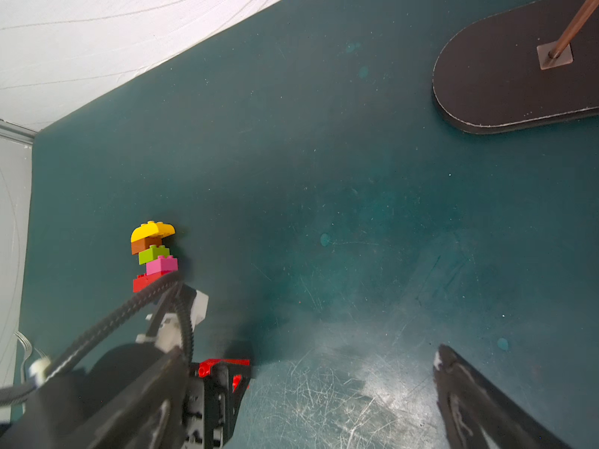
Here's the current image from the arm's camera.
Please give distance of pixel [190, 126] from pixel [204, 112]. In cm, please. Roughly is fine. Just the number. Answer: 4
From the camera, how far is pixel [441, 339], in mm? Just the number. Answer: 270
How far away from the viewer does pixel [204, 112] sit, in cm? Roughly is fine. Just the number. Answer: 45
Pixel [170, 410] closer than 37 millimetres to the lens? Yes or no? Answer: No
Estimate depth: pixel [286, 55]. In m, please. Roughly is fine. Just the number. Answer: 0.40
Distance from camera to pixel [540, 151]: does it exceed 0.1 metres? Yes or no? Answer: Yes
